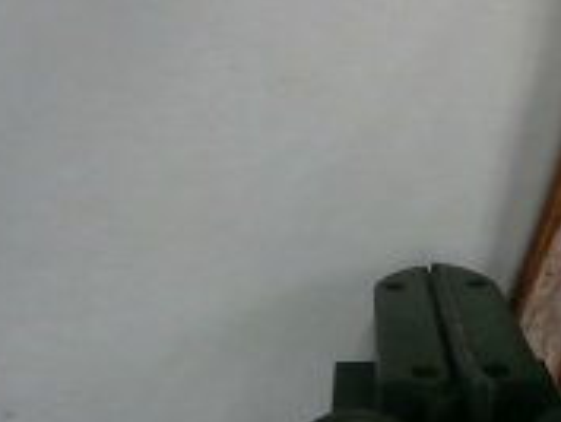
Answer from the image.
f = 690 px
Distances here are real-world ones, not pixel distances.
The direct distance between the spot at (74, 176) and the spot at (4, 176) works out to 1 centimetre.
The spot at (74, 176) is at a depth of 11 centimetres.
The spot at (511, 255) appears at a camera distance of 11 centimetres.
